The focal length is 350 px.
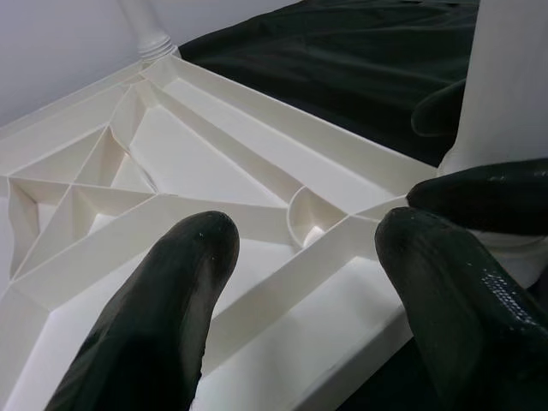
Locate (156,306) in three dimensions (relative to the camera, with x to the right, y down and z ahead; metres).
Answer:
(-0.021, 0.017, 0.060)

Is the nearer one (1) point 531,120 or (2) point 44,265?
(1) point 531,120

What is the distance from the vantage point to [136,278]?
0.216 ft

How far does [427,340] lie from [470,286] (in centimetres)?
2.1

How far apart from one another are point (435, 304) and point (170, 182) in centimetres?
23.9

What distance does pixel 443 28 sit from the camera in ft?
1.199

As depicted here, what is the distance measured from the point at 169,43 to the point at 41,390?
0.404 m

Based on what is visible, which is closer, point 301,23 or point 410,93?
point 410,93

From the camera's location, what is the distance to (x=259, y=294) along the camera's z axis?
15.7 centimetres

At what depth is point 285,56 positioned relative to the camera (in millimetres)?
413

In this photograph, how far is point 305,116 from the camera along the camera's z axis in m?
0.246

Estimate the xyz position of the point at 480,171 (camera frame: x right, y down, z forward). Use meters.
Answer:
(0.067, -0.011, 0.114)

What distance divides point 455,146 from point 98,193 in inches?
9.04

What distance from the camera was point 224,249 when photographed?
0.303 ft

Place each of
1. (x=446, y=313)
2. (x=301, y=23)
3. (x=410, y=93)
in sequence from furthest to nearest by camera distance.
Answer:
(x=301, y=23)
(x=410, y=93)
(x=446, y=313)

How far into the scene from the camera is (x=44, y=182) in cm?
28.0

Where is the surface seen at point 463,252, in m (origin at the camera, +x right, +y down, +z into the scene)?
(0.036, 0.009, 0.067)

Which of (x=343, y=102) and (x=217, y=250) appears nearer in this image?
(x=217, y=250)

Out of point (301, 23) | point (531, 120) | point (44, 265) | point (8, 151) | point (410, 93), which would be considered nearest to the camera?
point (531, 120)

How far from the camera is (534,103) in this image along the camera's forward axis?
105 mm

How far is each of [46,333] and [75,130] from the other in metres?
0.263

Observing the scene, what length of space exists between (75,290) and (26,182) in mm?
135

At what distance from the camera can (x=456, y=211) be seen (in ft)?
0.398
